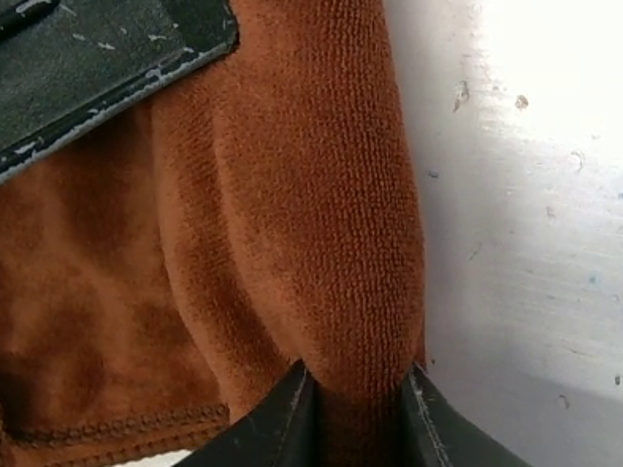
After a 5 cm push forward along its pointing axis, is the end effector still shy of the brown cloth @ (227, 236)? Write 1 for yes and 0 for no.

0

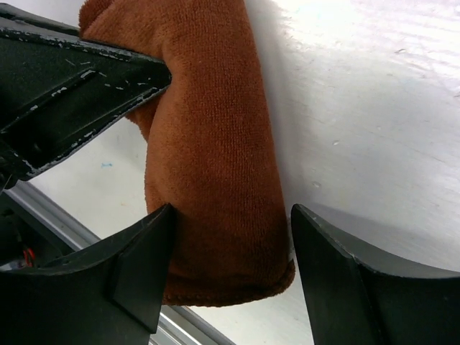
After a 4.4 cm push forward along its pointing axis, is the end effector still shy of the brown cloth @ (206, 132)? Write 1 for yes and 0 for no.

0

